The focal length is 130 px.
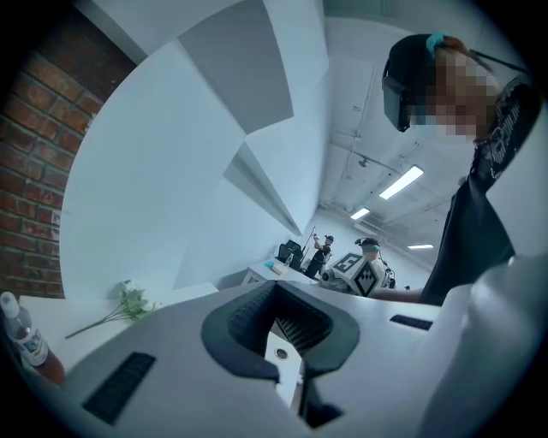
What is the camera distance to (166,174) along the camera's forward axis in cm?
28.3

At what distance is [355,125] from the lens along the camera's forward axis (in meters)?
1.582

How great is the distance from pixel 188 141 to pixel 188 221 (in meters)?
0.259

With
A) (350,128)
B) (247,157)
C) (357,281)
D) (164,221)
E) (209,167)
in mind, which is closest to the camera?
(357,281)

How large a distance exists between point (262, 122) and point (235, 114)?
0.353ft

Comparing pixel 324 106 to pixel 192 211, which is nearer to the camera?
pixel 192 211

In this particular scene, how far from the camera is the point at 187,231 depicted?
40.4cm

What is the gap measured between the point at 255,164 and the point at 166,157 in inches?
18.30

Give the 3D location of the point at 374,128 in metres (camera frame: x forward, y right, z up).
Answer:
(1.525, 1.619, 1.489)

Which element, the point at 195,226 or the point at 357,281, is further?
the point at 195,226

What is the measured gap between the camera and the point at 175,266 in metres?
0.390

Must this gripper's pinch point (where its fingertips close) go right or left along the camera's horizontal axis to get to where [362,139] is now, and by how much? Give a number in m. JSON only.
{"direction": "right", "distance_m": 1.577}

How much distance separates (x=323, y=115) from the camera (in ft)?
4.133

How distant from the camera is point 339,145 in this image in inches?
85.08

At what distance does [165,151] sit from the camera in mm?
256

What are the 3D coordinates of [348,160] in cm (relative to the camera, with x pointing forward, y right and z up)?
(241.5, 157.0, 128.6)

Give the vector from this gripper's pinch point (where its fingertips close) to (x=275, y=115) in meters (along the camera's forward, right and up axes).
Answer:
(0.290, -0.006, 0.438)

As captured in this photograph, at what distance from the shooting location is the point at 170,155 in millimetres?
273

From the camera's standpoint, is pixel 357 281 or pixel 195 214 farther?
pixel 195 214

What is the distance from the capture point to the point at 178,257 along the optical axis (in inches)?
15.52

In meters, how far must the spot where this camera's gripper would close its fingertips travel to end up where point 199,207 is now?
0.427

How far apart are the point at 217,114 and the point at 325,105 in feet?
5.329

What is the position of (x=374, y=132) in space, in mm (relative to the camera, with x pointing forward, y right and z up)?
(1582, 1657, 1467)

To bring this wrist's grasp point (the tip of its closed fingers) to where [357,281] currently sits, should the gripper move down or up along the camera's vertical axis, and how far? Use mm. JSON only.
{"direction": "down", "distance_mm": 51}

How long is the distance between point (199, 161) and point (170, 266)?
375 millimetres

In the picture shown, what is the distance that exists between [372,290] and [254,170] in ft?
2.519

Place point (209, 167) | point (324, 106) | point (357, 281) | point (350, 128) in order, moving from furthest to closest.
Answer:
1. point (350, 128)
2. point (324, 106)
3. point (209, 167)
4. point (357, 281)
